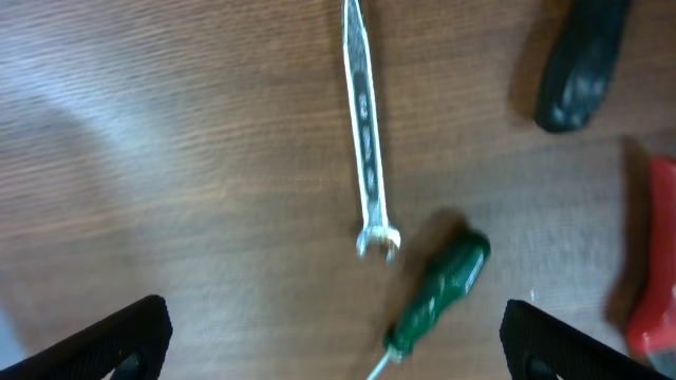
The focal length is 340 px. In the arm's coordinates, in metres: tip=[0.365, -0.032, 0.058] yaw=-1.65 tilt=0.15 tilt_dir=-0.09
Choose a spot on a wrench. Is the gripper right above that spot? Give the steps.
Wrench: at (378, 233)
Spot straight below the gripper: (335, 223)
Gap right in the picture ~ 0.020 m
Gap up in the picture ~ -0.003 m
Picture right, in the arm's axes = (cos(yaw), sin(yaw)) = (cos(-1.65), sin(-1.65)) = (-0.079, -0.997)
Picture up, in the arm's axes = (-sin(yaw), cos(yaw)) = (0.997, -0.079)
Move = gap right * picture right + gap up * picture up = 0.020 * (-0.079, -0.997) + (-0.003) * (0.997, -0.079) = (-0.005, -0.020) m
Target = tip + move = (0.365, -0.032) + (-0.005, -0.020) = (0.360, -0.052) m
Distance to move = sqrt((-0.005)**2 + (-0.020)**2) = 0.021 m
Lined up (within 0.02 m)? 0.021 >= 0.02, so no
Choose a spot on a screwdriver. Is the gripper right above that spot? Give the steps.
Screwdriver: at (454, 270)
Spot straight below the gripper: (335, 223)
Gap right in the picture ~ 0.052 m
Gap up in the picture ~ -0.015 m
Picture right, in the arm's axes = (cos(yaw), sin(yaw)) = (cos(-1.65), sin(-1.65)) = (-0.079, -0.997)
Picture up, in the arm's axes = (-sin(yaw), cos(yaw)) = (0.997, -0.079)
Move = gap right * picture right + gap up * picture up = 0.052 * (-0.079, -0.997) + (-0.015) * (0.997, -0.079) = (-0.019, -0.051) m
Target = tip + move = (0.365, -0.032) + (-0.019, -0.051) = (0.346, -0.083) m
Distance to move = sqrt((-0.019)**2 + (-0.051)**2) = 0.054 m
Lined up (within 0.02 m)? 0.054 >= 0.02, so no
